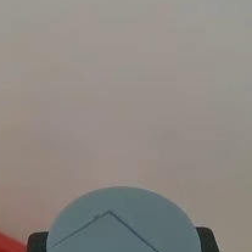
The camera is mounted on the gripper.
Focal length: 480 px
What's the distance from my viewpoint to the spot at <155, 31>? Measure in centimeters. 36.1 cm
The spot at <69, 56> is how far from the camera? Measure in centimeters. 39.6 cm
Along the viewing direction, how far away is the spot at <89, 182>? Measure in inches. 16.9 in
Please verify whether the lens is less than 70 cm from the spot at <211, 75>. Yes
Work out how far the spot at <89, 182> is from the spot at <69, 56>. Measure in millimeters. 113 mm
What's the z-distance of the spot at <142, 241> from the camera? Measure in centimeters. 15.5 cm
